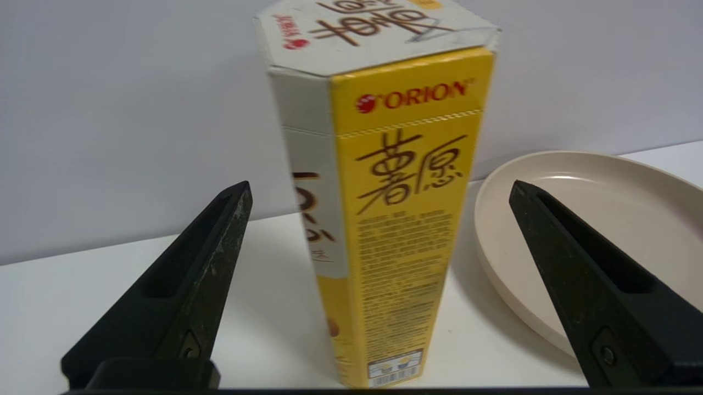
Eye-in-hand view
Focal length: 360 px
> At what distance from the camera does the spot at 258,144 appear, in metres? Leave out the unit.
0.287
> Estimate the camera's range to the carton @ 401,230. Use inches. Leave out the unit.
4.6
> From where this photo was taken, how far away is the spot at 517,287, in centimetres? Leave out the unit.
27.2
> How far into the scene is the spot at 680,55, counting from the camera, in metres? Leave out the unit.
0.311
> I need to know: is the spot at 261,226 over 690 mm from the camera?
No
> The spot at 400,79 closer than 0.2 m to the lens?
Yes
